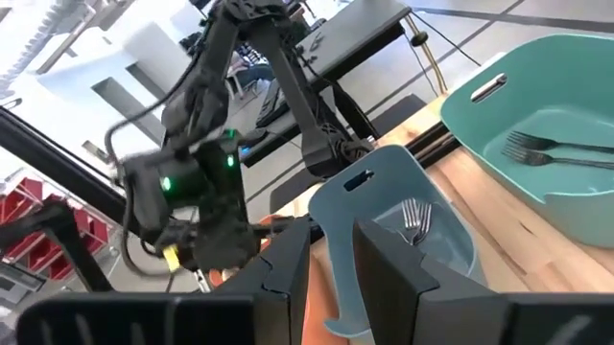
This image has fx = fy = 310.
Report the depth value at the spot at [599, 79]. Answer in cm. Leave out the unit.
39.5

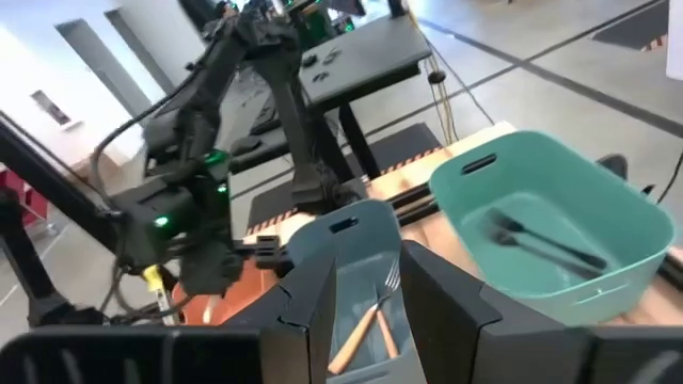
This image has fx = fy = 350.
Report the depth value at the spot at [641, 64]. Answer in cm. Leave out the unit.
198.0

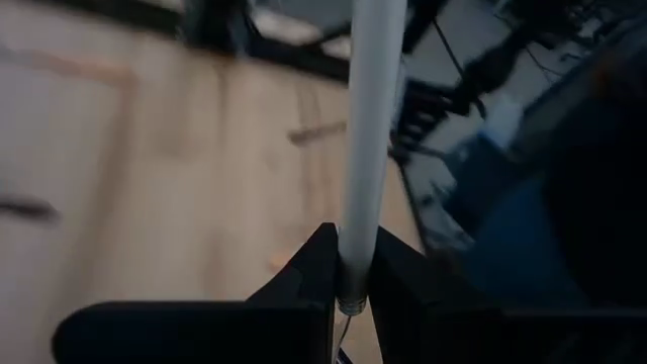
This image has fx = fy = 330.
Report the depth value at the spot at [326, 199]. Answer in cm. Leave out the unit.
52.1

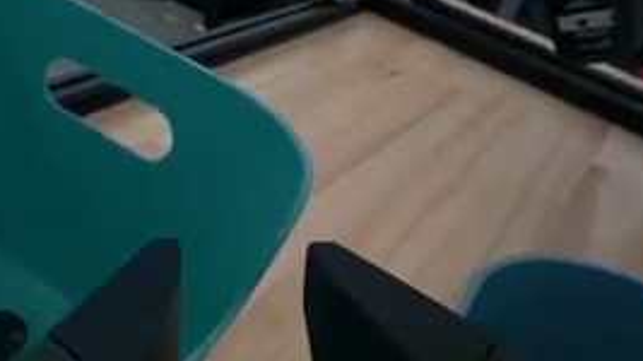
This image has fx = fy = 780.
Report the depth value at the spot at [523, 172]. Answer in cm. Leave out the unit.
58.3

